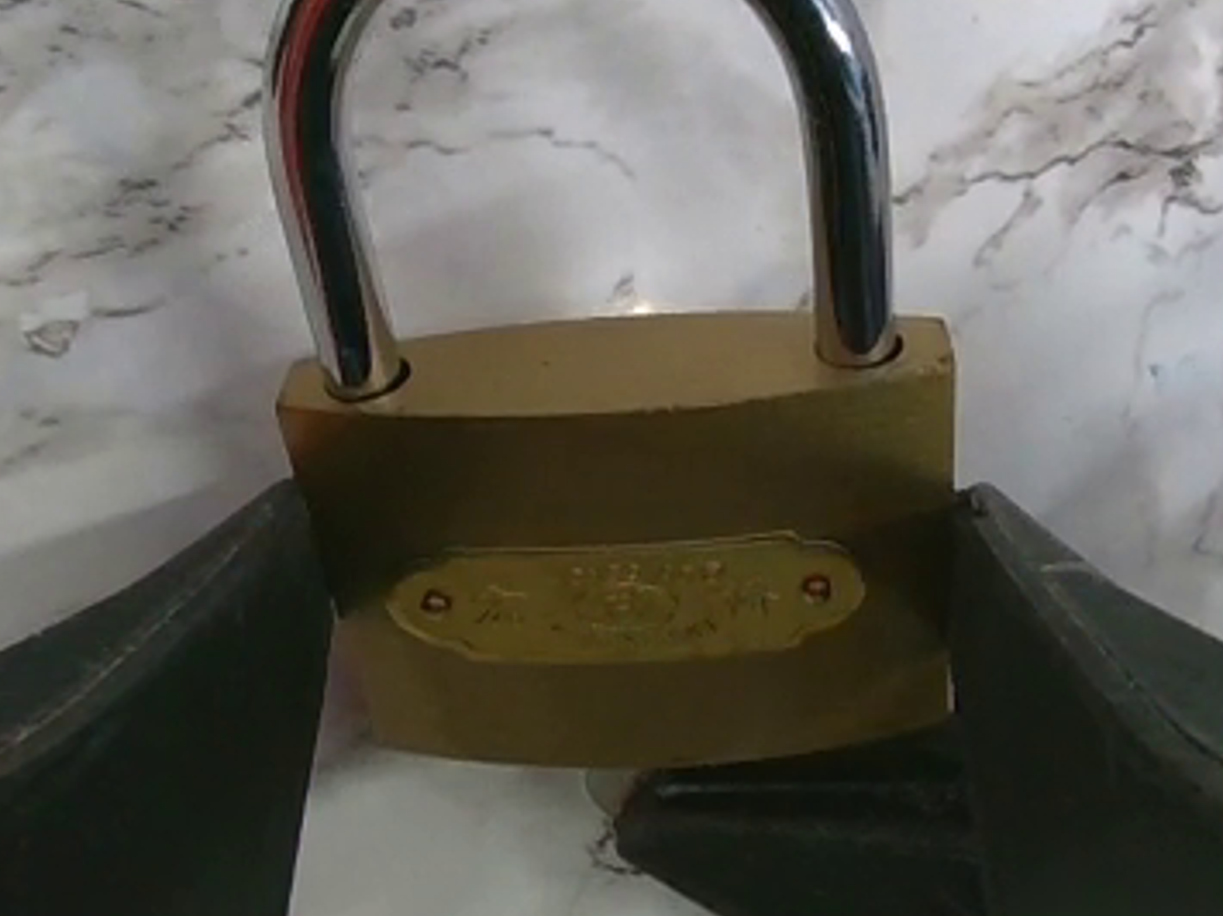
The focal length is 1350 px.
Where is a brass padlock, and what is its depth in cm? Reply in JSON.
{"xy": [614, 538], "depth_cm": 13.5}
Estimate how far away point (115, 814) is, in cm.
8.9
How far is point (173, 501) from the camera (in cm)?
14.8
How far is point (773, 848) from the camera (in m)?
0.159
